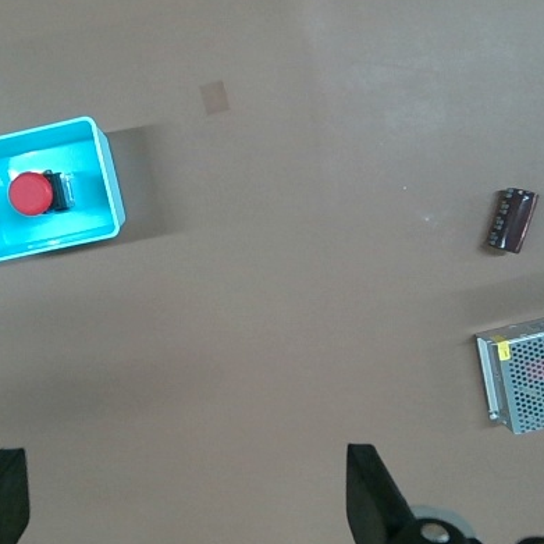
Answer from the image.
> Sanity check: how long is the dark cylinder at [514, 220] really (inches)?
2.4 in.
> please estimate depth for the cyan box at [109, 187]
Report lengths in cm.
48.1 cm.
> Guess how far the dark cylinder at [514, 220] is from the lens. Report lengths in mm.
525 mm.
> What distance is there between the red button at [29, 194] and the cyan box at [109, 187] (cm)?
6.9 cm.
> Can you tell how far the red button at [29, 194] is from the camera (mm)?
471 mm.
